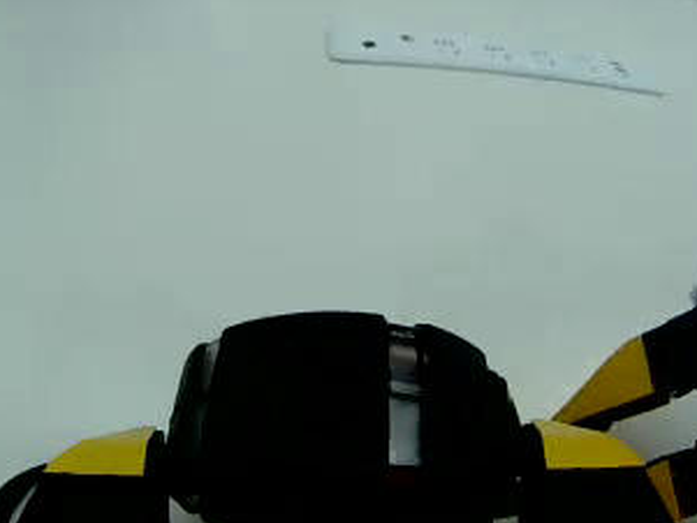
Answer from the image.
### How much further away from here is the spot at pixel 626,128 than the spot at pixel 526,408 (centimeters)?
Approximately 13.1 cm.

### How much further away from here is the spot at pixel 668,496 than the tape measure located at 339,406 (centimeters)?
Approximately 2.9 cm.

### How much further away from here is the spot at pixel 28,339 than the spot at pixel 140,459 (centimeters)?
Approximately 8.6 cm.

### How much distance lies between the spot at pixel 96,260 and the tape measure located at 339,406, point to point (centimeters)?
Just about 16.4 cm.

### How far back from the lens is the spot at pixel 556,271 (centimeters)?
22.0 cm or so.

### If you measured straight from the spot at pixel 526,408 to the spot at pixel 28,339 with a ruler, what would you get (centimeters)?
About 20.3 cm apart.

